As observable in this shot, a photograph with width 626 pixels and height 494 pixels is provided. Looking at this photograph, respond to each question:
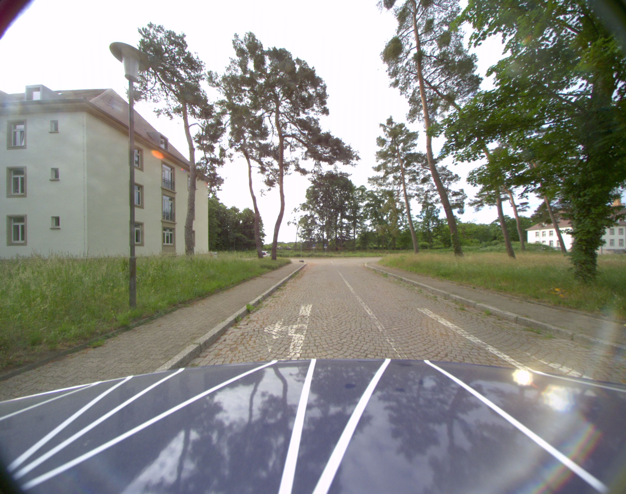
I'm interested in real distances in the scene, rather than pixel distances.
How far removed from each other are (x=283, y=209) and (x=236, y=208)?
61.9 metres

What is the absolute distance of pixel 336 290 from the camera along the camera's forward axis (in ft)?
29.7

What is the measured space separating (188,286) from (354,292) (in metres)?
5.98

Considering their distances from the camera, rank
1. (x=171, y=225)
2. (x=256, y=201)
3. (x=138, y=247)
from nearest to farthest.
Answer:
(x=138, y=247), (x=171, y=225), (x=256, y=201)

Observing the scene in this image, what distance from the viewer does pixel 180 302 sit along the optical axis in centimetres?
568

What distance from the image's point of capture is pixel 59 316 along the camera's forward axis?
3960 mm

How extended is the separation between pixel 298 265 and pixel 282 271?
21.7 ft

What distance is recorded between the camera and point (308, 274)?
49.5ft

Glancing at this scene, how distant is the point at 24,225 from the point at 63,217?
3259 millimetres

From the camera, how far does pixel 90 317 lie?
400 centimetres

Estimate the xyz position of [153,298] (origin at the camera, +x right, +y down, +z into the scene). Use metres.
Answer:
(-4.07, 1.25, 5.57)

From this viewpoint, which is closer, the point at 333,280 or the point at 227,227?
the point at 333,280

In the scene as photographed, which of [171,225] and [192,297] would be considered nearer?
[192,297]

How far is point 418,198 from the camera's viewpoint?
36.4 metres

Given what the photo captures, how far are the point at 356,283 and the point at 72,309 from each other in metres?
9.65

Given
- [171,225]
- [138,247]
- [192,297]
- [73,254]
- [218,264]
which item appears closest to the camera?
[192,297]

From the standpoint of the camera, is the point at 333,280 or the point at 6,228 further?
the point at 6,228

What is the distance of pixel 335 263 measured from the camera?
1048 inches

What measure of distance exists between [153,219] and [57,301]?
2152 centimetres

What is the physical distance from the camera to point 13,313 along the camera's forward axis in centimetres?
325

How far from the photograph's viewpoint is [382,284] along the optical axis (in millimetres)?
10746

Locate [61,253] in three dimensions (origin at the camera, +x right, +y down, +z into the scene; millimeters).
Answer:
(-18214, 281, 15834)

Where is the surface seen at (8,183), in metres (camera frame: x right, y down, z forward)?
(-22.23, -4.80, 15.97)
